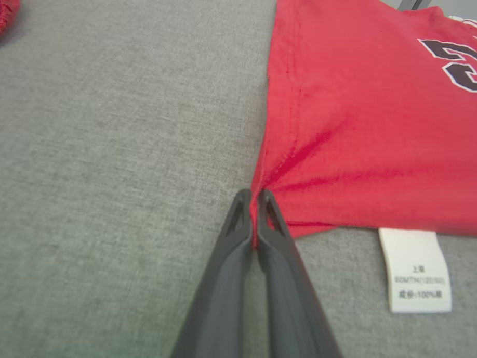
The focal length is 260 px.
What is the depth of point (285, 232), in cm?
8.1
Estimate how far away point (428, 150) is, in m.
0.134
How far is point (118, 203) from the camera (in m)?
0.099
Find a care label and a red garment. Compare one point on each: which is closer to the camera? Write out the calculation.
Care label: at (417, 271), depth ≈ 9.6 cm
Red garment: at (424, 138), depth ≈ 14.0 cm
Depths: 9.6 < 14.0
Answer: care label
